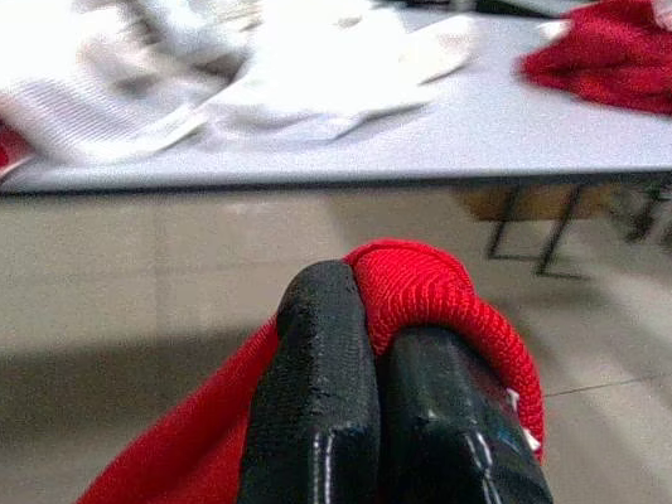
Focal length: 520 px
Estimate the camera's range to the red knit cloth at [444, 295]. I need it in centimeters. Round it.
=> approximately 7 cm
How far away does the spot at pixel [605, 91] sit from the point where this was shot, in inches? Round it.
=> approximately 24 in
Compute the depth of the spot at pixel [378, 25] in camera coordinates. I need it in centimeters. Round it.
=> approximately 57 cm
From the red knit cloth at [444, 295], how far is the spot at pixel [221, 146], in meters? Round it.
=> approximately 0.34 m
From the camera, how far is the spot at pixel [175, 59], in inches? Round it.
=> approximately 16 in
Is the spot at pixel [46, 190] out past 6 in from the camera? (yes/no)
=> yes
